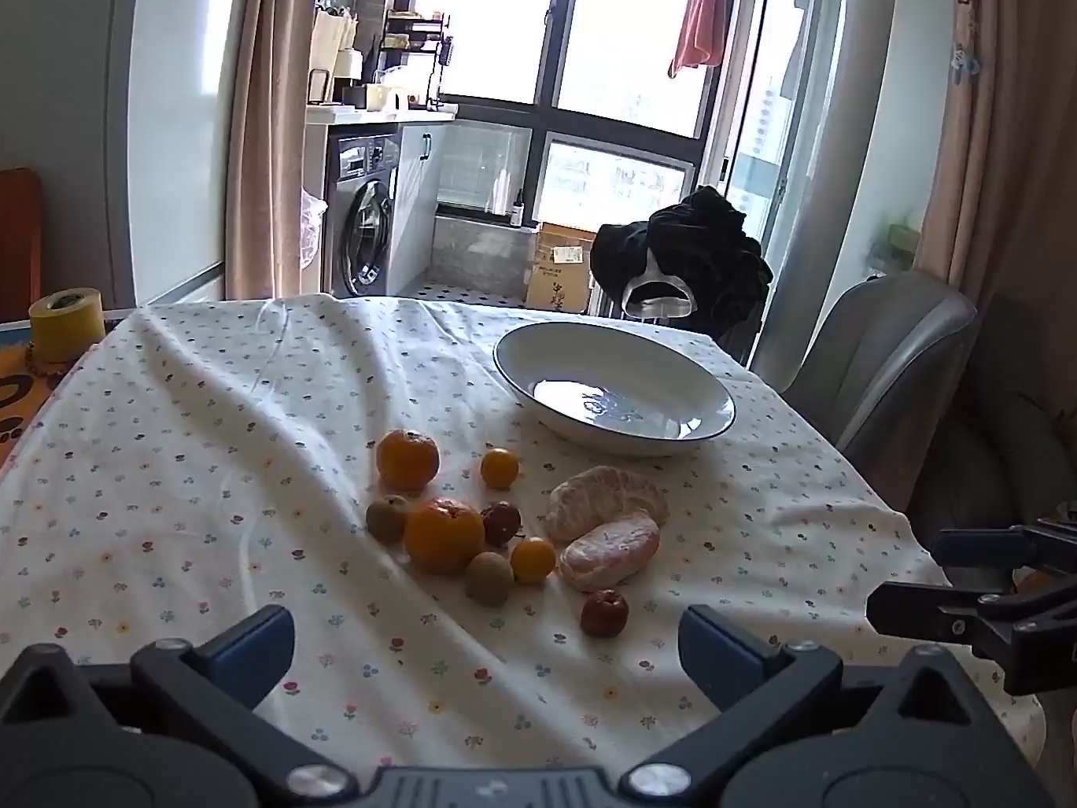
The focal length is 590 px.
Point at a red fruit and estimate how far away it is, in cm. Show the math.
Position in the image: (603, 614)
Edge pixels: (598, 638), (610, 590)
Span in pixels = √((610 − 598)² + (638 − 590)²) = 49 px
True span ≈ 2.6 cm
Distance from the camera = focal length × true span ÷ span in pixels = 590 × 2.6 ÷ 49 = 31.3 cm
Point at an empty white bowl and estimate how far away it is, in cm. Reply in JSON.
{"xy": [622, 356], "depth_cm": 54.1}
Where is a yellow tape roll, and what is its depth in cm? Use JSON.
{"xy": [68, 322], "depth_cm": 43.0}
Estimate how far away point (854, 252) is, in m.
1.18
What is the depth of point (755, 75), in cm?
172.8
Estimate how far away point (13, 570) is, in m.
0.24
